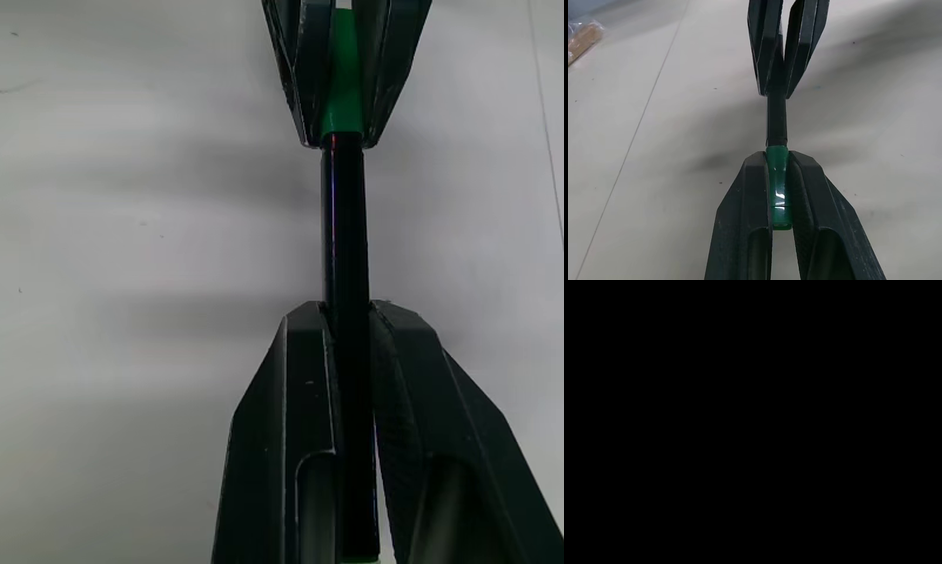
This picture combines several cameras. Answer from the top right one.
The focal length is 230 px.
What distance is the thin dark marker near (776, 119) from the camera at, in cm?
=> 10.4 centimeters
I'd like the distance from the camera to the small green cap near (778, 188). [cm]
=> 8.7 centimeters
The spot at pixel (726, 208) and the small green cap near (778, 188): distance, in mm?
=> 26 millimeters
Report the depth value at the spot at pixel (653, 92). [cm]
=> 31.4 centimeters
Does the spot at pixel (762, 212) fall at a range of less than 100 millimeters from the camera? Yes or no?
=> yes
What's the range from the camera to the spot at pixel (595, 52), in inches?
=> 18.9 inches
